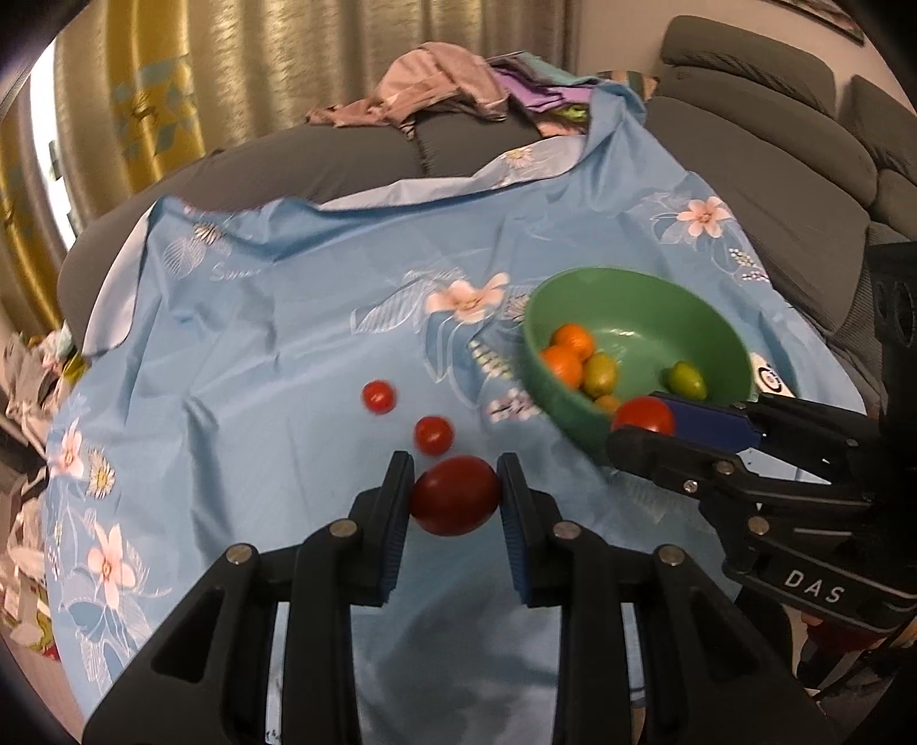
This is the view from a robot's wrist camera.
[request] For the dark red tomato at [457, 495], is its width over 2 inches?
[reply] No.
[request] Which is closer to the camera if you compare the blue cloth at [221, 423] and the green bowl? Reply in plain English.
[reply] Measured from the camera, the closer of the blue cloth at [221, 423] and the green bowl is the blue cloth.
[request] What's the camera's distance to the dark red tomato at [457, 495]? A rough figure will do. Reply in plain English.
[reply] Seen from the camera, the dark red tomato at [457, 495] lies at a depth of 4 inches.
